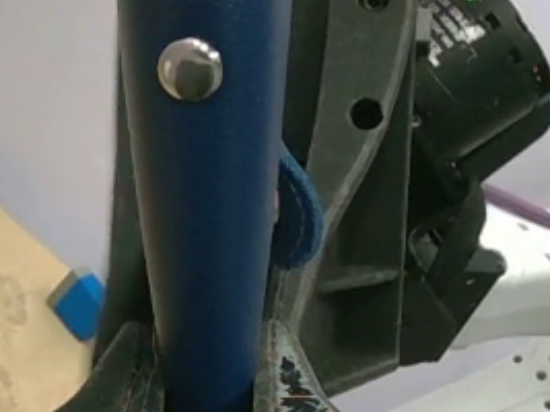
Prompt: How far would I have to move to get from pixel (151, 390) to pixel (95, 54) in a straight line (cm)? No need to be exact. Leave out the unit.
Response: 70

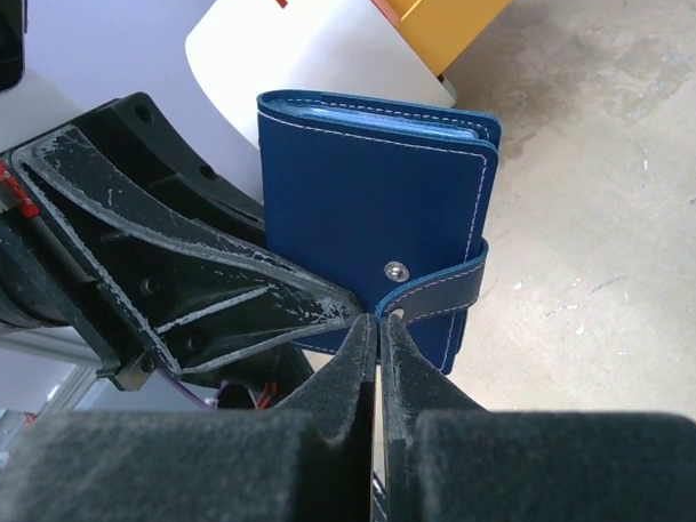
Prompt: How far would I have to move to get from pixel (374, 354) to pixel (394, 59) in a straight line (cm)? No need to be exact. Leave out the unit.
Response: 38

